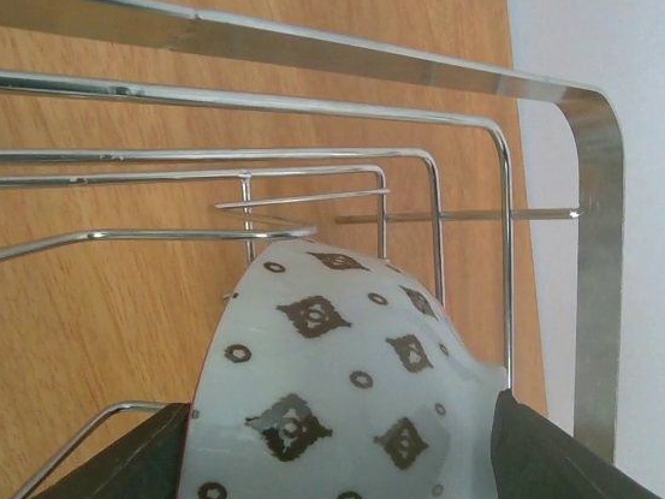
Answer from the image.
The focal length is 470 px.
The distance between the lens and pixel column 586, row 55 is 25.9 centimetres.
Measured from the camera, pixel column 441, row 497 is 8.1 centimetres away.
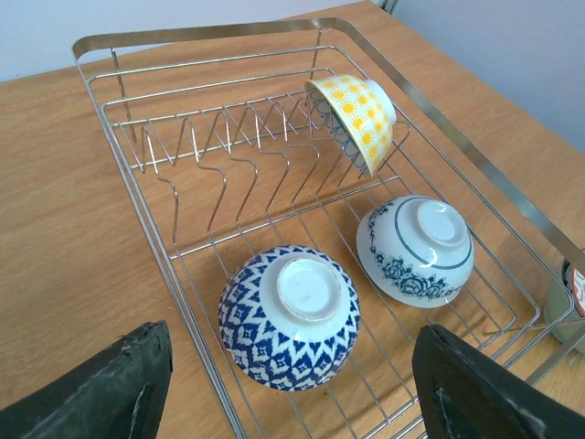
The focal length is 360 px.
The distance between the lens and pixel column 202, row 289 is 32.1 centimetres.
Measured from the camera, pixel column 556, row 45 is 59.9 centimetres away.
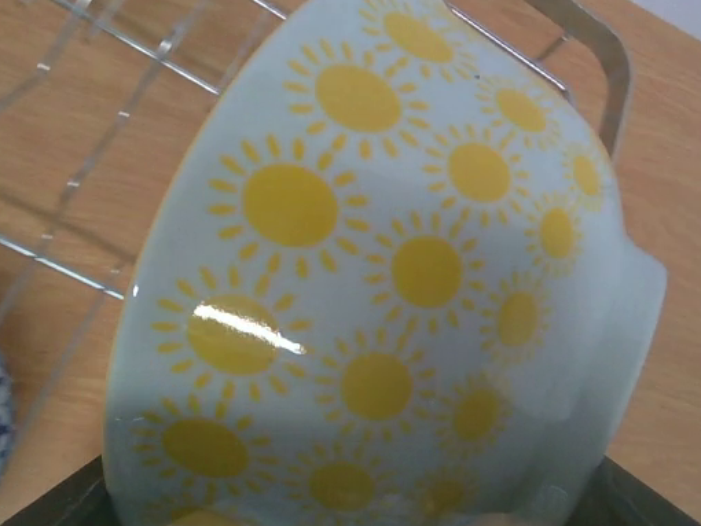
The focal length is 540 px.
The distance between the lens and pixel column 690, row 484 is 35.6 centimetres.
Measured from the camera, pixel column 308, row 316 is 6.3 centimetres away.
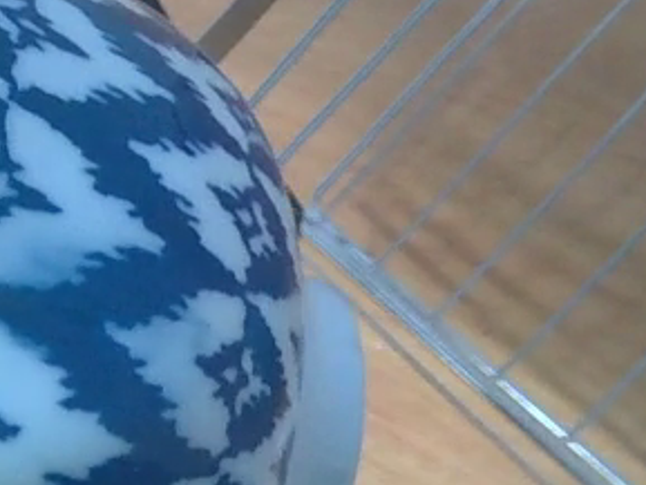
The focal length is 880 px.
The distance between the lens and pixel column 130, row 153 is 7.6 centimetres.
Measured from the camera, pixel column 267, row 298 is 8.5 centimetres away.
